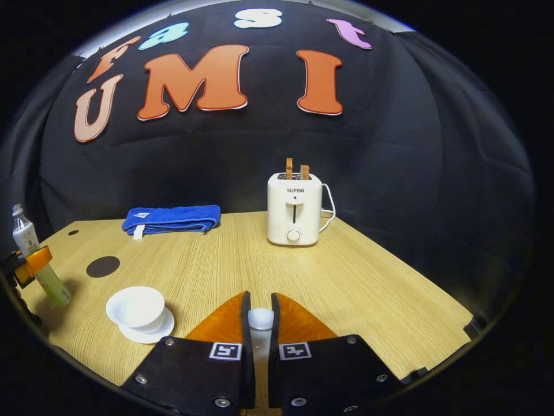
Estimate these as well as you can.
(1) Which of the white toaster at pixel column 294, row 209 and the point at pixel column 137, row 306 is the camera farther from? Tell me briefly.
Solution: The white toaster is farther.
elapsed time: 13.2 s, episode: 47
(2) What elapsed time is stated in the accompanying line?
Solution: 13.2 s
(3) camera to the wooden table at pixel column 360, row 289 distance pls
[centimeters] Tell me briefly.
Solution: Maybe 27.3 centimetres.
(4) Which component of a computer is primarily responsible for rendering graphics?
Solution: The graphics processing unit (GPU)
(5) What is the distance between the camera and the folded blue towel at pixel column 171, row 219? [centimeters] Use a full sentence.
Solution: The camera is 56.3 centimetres from the folded blue towel at pixel column 171, row 219.
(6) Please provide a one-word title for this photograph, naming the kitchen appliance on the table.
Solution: Toaster
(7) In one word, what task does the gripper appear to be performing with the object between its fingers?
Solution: Holding
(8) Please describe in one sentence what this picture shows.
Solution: A gripper with black and orange fingers is positioned over a light wooden table bearing a white appliance, a folded blue cloth and white dishware, with colourful letters displayed on a dark curtain behind.
